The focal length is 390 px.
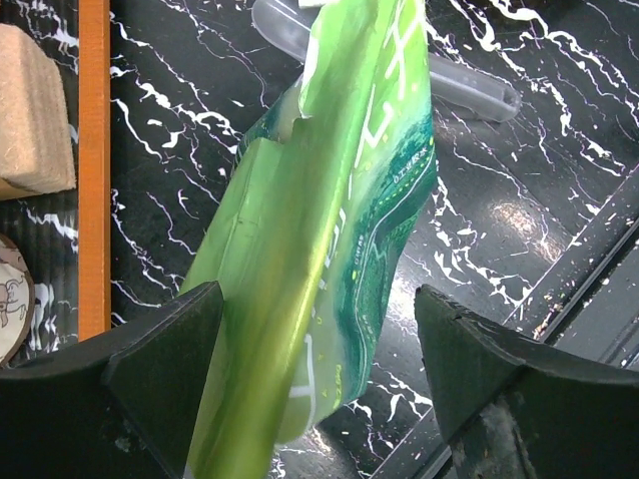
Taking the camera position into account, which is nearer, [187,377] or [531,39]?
[187,377]

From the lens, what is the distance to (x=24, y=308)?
0.862 feet

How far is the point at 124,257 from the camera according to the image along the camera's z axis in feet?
1.00

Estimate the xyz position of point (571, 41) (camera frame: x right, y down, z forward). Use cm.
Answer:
(23.6, -18.5, 36.2)

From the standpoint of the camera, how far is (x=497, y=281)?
334 mm

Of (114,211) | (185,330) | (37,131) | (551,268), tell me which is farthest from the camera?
(551,268)

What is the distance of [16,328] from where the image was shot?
256 mm

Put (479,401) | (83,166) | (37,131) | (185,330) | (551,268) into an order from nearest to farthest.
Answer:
(479,401)
(185,330)
(37,131)
(83,166)
(551,268)

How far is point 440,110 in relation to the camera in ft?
1.13

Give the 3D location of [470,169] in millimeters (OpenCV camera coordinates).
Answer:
(132, -61, 341)

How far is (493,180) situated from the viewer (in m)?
0.34

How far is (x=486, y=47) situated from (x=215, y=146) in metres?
0.26

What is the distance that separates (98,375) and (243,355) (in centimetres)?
6.3

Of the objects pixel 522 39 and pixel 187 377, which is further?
pixel 522 39

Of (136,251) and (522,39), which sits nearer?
(136,251)

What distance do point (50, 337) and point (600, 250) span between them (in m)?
0.47

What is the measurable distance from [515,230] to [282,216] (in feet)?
0.88

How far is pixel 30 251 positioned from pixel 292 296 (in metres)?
0.28

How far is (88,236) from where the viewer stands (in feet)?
0.93

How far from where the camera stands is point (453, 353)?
0.344 feet

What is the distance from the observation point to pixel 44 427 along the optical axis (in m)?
0.06

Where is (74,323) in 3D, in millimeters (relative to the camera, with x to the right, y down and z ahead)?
(-187, 64, 296)

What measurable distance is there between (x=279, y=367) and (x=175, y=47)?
1.005ft
